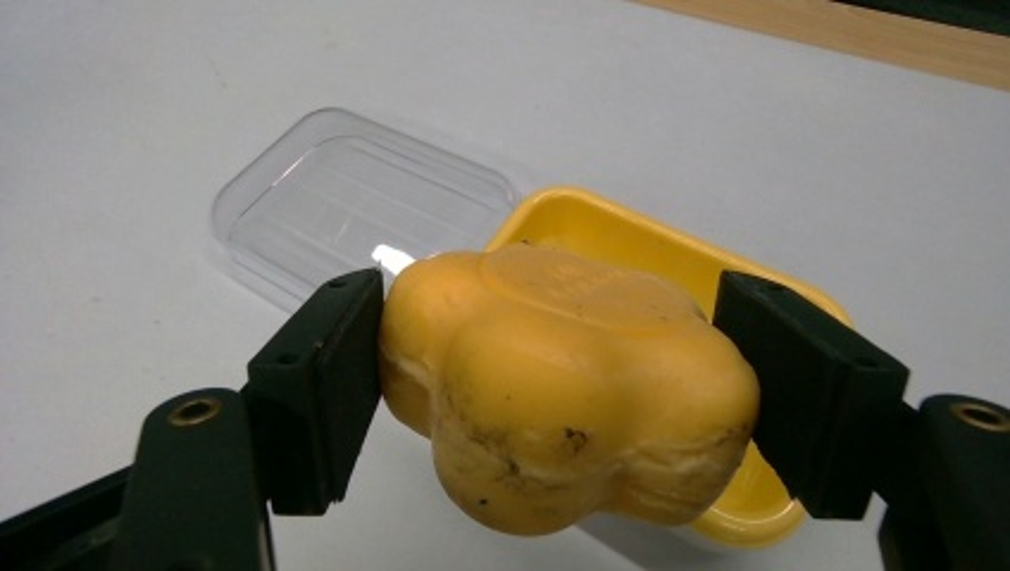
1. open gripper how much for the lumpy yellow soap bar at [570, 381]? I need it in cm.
5.9
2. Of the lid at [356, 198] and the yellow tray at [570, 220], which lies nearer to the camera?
yellow tray
